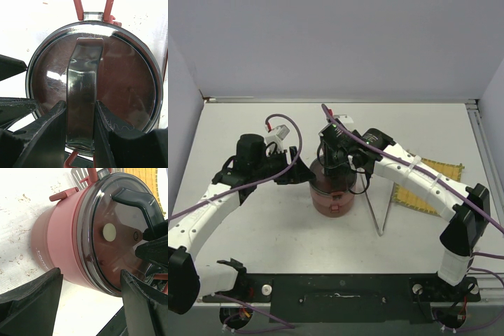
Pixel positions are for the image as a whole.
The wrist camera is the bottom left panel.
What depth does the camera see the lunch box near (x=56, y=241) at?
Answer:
~171 millimeters
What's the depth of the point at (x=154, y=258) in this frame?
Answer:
~145 millimeters
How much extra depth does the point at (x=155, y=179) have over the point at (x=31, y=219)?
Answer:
~233 millimeters
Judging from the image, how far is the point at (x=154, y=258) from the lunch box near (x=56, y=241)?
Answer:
~105 millimeters
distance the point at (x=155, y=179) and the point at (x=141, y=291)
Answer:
~568 millimeters
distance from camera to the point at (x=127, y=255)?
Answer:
~171 millimeters
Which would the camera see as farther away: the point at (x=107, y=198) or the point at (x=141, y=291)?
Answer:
The point at (x=107, y=198)
